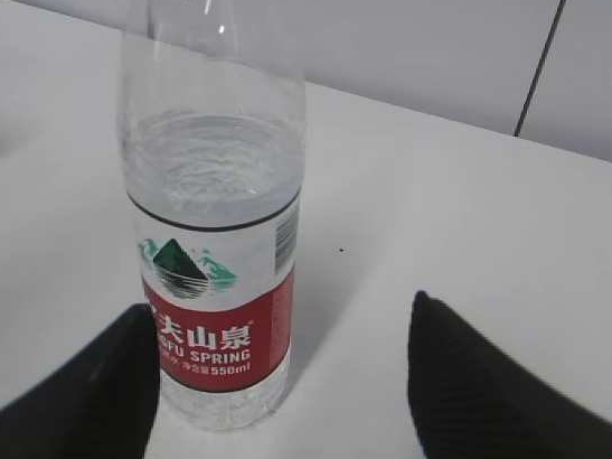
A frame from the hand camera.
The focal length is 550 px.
**Question:** How far do the arm's fingertips sit from the bottle located at (215, 227)? No need to be exact.
**Answer:** The fingertips are 6 centimetres from the bottle located at (215, 227).

